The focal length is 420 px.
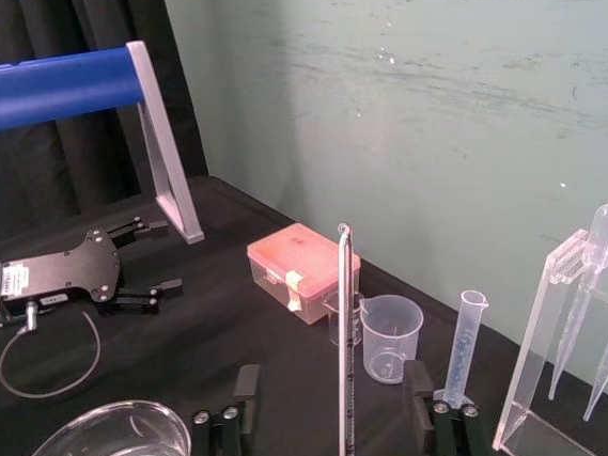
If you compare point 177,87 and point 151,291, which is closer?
point 151,291

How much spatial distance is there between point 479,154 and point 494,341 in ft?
1.14

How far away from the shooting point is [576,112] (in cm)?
53.7

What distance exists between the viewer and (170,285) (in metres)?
0.39

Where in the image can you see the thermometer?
(343, 342)

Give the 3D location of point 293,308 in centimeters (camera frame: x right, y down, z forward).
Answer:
(-1.2, 9.2, 48.3)

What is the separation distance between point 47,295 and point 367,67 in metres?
0.65

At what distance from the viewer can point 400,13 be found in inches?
26.95

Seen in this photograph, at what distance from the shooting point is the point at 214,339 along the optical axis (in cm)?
46.7

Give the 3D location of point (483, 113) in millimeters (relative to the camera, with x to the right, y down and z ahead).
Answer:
(275, -175, 639)

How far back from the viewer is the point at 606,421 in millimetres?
345

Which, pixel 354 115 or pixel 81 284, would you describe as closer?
pixel 81 284

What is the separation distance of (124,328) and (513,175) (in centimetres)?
58.7

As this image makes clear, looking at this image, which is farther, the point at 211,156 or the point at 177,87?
the point at 211,156

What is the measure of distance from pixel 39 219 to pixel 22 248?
50.7 cm

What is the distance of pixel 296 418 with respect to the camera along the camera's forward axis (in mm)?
376

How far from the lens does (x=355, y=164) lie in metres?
0.92

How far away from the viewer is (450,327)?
0.46m
